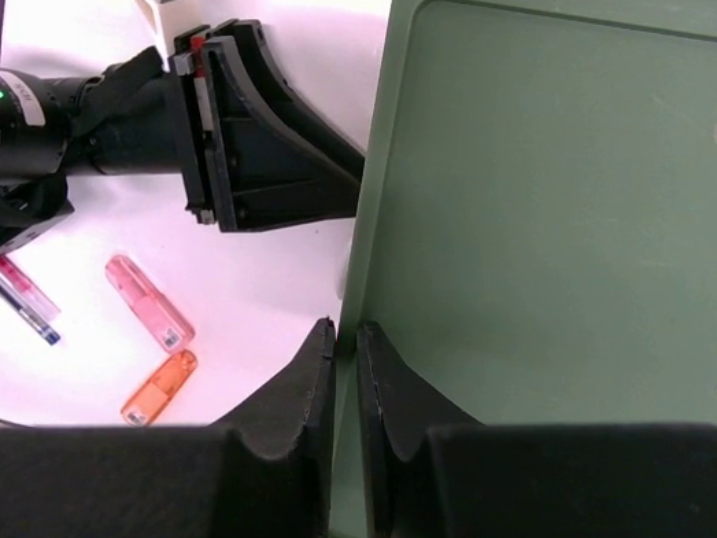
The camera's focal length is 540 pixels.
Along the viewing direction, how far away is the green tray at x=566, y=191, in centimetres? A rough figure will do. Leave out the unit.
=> 13
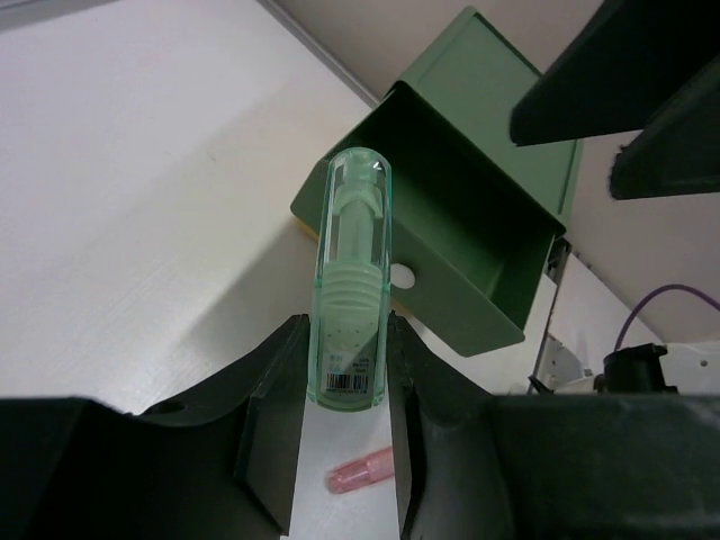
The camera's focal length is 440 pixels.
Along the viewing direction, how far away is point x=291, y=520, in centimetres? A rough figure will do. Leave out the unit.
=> 37
